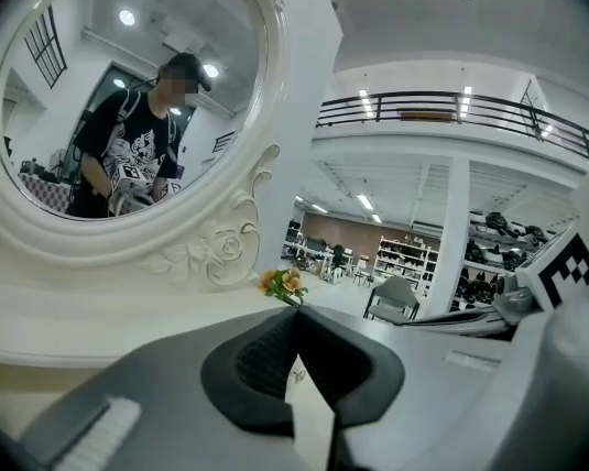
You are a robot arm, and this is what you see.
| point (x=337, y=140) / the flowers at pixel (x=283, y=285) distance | 265.1 cm |
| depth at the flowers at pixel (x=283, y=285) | 34.4 cm |
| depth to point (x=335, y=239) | 515.4 cm |
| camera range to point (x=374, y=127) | 194.4 cm |
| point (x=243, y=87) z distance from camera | 23.7 cm |
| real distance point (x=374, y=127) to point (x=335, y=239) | 362.2 cm |
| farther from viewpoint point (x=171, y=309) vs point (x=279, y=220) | Point (x=279, y=220) |
